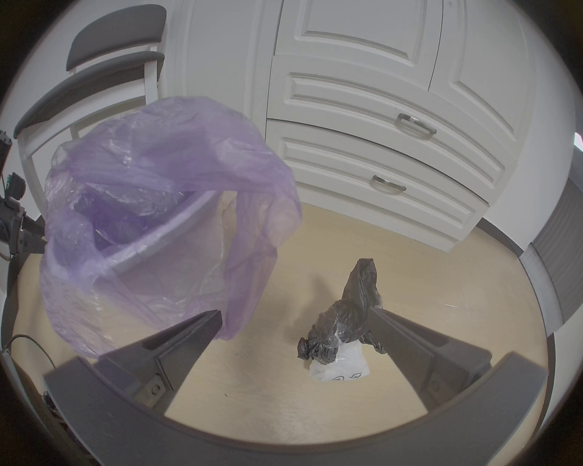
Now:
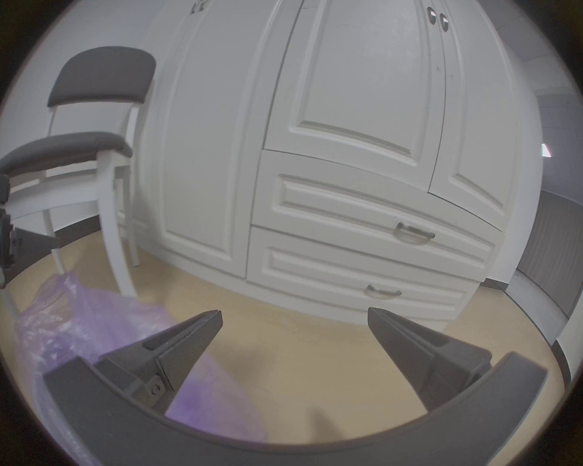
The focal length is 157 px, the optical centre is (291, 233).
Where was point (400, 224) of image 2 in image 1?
[401, 115]
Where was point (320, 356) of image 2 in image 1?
[326, 237]
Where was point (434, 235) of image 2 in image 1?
[435, 131]
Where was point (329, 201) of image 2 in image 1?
[334, 91]
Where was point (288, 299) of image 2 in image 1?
[300, 191]
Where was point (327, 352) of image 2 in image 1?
[333, 236]
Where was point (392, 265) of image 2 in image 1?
[395, 156]
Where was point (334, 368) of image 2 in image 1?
[338, 248]
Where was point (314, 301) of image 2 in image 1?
[324, 192]
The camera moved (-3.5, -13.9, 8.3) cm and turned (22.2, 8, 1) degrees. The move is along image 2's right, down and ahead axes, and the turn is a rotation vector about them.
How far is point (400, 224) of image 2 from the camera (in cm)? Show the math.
Match in image 1: (401, 115)
Lens distortion: too large to triangulate
Depth ~ 31.8 cm
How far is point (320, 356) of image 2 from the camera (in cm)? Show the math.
Match in image 1: (326, 237)
Lens distortion: too large to triangulate
Depth ~ 34.5 cm
